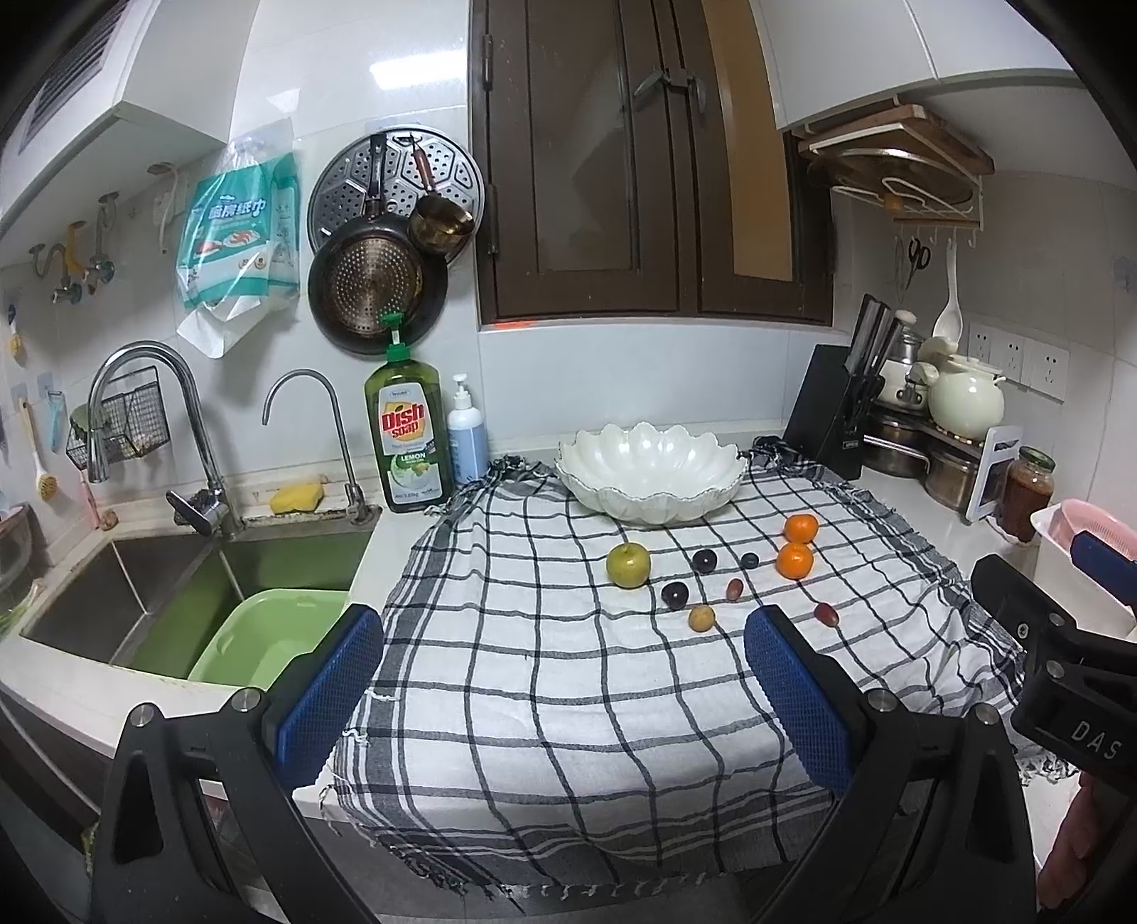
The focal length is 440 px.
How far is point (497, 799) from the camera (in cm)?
24.1
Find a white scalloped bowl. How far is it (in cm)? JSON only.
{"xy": [651, 473], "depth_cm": 70.9}
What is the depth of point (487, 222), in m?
0.638
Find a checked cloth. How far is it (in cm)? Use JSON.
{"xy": [569, 683], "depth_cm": 34.3}
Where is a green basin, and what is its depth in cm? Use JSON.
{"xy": [263, 633], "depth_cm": 60.6}
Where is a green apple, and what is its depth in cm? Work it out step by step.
Pixel: (627, 566)
Edge pixels: (628, 541), (628, 588)
Size in the image = 588 - 541 = 47 px
Physical size: about 5.0 cm
Depth = focal length * physical size / size in the image = 440 * 5.0 / 47 = 46.8 cm
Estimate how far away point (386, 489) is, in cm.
62.4
